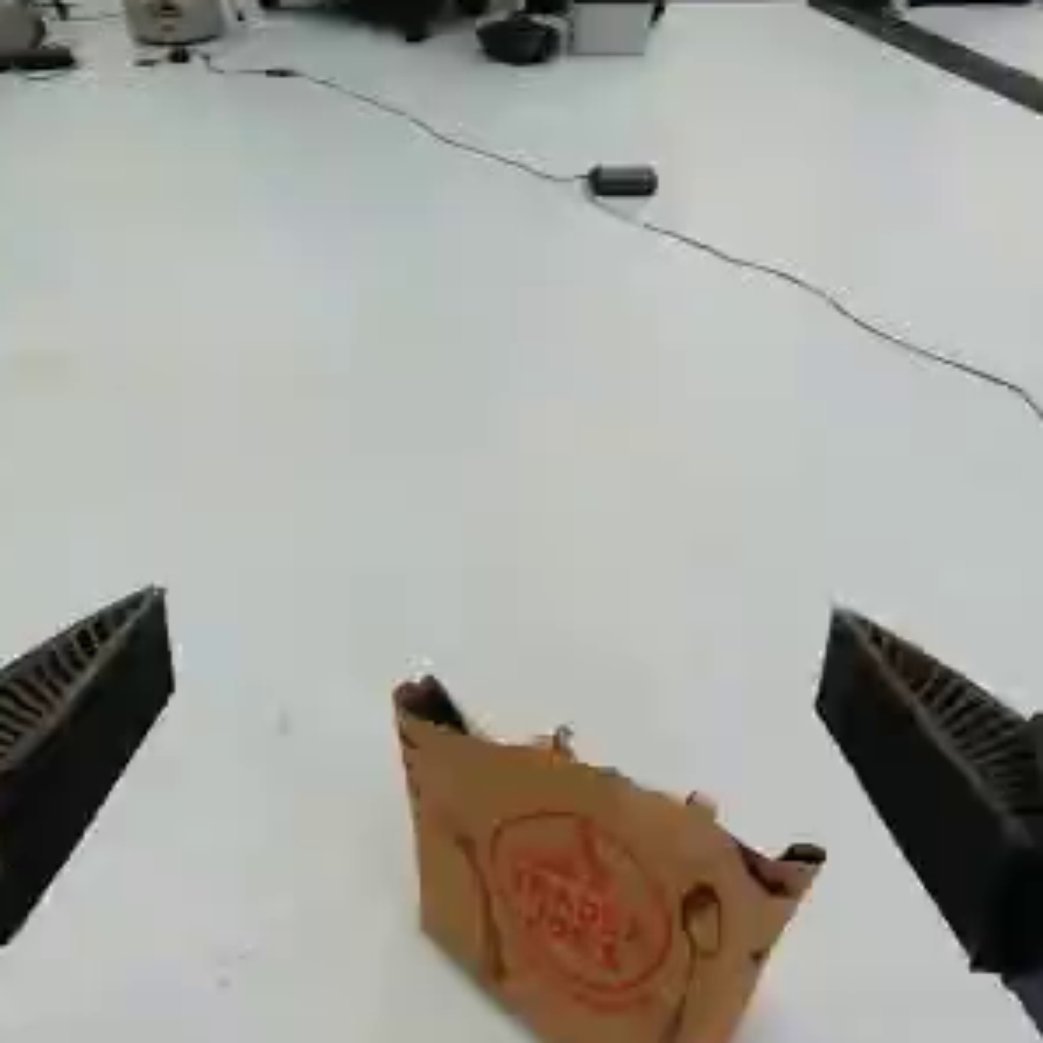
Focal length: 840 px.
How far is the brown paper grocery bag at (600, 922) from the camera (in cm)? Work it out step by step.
True span ≈ 32.8 cm
Opposite edges: (414, 836), (754, 994)
Apparent span = √((754 − 414)² + (994 − 836)²) = 375 px
Depth = focal length × true span / apparent span = 840 × 32.8 / 375 = 73.5 cm
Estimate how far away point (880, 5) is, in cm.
375.4
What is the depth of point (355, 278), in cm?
187.6
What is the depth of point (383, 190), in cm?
220.2
